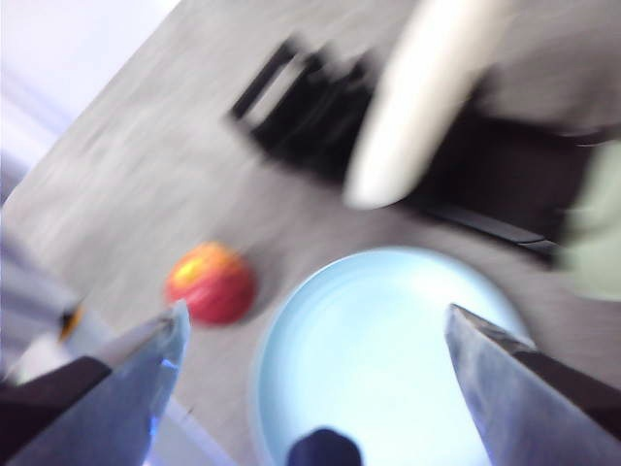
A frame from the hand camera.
Input: A vertical line starts at the photo's centre and slides sideways. To cross the apple before reaching a side edge, which way should it slide, right or left?
Output: Left.
Input: In which direction, left or right, would the apple travel across the frame if it were taken away from the middle?
Output: Left.
